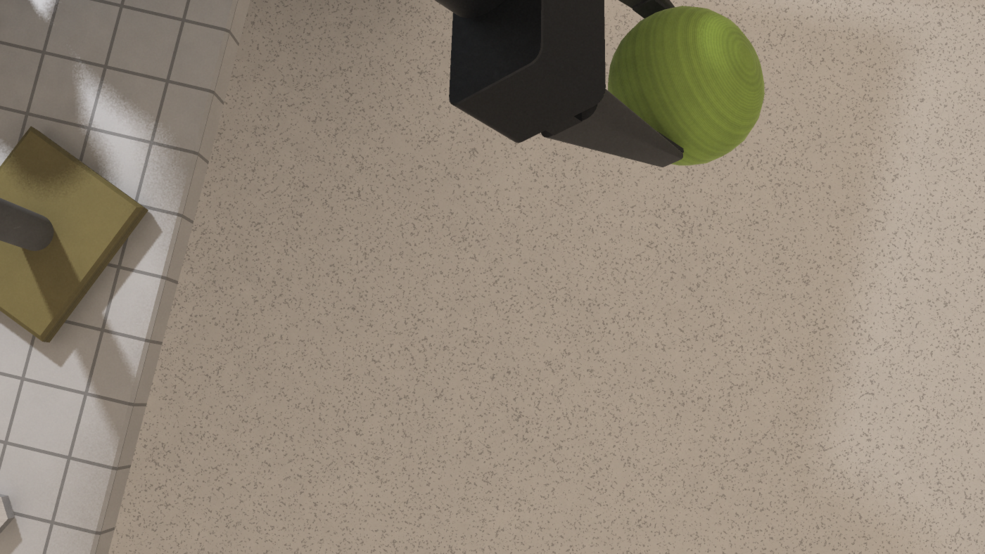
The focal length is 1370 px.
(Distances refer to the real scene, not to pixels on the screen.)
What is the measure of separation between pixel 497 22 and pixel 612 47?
0.95 m

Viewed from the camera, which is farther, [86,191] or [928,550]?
[928,550]

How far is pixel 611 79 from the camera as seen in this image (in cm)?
58.7

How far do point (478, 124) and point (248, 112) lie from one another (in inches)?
9.53

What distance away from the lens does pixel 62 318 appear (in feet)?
2.22

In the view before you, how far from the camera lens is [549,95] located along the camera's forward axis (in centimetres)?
50.6

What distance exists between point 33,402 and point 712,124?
0.36 meters

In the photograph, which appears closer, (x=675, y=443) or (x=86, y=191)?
(x=86, y=191)

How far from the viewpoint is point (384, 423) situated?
1412 millimetres

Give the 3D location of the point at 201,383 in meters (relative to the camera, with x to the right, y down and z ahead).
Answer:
(-0.300, 0.110, 1.415)

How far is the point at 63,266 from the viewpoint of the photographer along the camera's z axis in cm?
67.1

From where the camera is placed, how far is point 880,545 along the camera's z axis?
4.598ft

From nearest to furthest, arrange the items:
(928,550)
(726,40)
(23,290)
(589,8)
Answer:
1. (589,8)
2. (726,40)
3. (23,290)
4. (928,550)

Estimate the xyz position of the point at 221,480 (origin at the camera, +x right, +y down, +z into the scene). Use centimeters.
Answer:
(-27.7, 20.9, 140.6)

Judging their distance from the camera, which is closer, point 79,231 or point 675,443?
point 79,231

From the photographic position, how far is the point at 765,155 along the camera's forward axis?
4.718 ft

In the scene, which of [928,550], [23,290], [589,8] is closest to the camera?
[589,8]

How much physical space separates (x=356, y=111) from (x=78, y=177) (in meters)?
0.78

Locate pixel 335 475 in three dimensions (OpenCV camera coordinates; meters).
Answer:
(-0.161, 0.204, 1.407)

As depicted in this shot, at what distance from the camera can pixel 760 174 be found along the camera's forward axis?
143.6 centimetres

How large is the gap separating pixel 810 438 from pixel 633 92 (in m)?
0.91

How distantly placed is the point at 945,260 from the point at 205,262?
30.31 inches

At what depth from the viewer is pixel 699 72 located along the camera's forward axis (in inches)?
22.08
